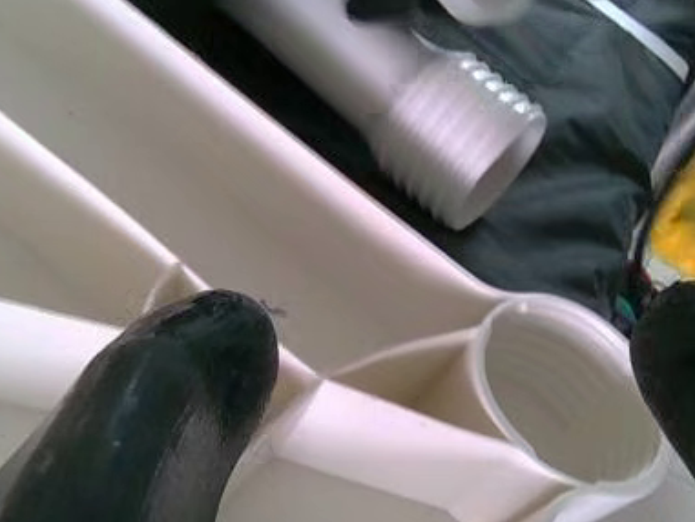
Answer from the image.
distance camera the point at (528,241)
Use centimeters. 30.3 centimeters
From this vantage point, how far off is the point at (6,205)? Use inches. 7.1 inches
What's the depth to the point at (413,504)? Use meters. 0.186 meters
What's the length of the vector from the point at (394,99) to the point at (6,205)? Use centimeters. 13.0 centimeters
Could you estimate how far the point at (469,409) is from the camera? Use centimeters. 17.7 centimeters
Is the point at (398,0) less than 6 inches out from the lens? No
